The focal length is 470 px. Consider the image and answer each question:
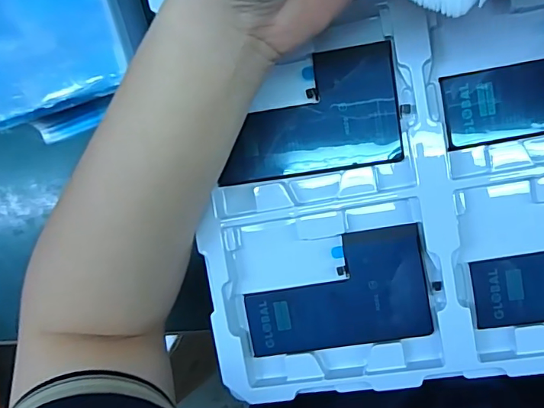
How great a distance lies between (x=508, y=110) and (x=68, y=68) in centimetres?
31.4

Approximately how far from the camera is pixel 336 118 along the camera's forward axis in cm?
26.7

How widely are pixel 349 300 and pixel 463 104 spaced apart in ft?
0.417

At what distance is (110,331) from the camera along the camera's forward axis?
0.956ft

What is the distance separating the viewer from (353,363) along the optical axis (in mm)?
272

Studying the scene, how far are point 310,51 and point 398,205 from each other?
9.9 cm

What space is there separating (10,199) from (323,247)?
309mm

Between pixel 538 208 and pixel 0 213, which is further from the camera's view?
pixel 0 213

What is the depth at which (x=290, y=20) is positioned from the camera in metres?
0.207

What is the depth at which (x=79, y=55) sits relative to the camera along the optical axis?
383mm

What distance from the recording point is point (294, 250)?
27.9cm

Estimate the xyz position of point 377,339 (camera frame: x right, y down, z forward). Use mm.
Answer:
(62, 79, 264)

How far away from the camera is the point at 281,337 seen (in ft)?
0.924

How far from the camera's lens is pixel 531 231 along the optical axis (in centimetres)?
24.2

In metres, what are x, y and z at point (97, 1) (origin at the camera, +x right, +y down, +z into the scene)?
(-0.122, -0.146, 0.380)

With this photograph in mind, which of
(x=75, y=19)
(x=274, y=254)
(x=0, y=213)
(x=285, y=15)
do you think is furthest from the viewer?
(x=0, y=213)

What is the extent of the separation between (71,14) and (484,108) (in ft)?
1.007

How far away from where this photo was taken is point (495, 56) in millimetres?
242

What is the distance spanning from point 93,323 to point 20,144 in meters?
0.223

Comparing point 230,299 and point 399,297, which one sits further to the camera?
point 230,299

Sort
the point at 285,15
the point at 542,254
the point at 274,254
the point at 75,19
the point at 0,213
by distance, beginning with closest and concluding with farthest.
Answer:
the point at 285,15, the point at 542,254, the point at 274,254, the point at 75,19, the point at 0,213

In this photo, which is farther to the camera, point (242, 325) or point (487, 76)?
point (242, 325)

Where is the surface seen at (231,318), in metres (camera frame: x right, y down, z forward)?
(-0.022, 0.070, 0.292)
